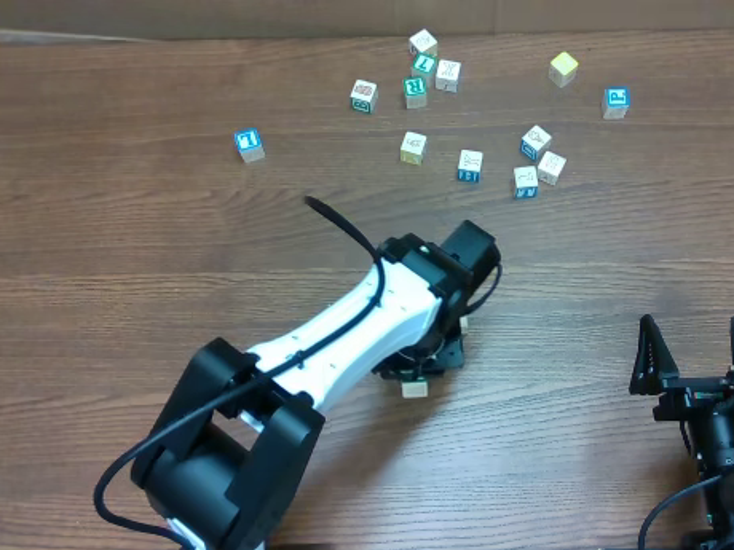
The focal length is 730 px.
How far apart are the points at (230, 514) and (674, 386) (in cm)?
42.9
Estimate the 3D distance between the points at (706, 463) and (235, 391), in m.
0.446
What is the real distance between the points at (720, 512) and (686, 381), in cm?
12.0
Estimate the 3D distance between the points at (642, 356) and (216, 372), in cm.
44.9
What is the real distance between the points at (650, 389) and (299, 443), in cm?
38.6
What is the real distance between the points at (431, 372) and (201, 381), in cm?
36.9
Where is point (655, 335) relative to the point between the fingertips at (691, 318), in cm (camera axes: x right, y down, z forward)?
-4.8, 1.6, -3.4
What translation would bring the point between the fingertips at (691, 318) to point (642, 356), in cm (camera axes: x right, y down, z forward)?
-5.5, 3.8, -1.5
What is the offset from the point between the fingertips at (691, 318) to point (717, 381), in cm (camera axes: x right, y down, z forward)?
0.2, 5.8, -6.4
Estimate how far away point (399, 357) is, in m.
0.766
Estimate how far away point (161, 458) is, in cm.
47.0
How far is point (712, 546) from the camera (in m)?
0.648
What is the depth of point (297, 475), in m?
0.477
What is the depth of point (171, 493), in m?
0.467
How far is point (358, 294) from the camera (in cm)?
55.9
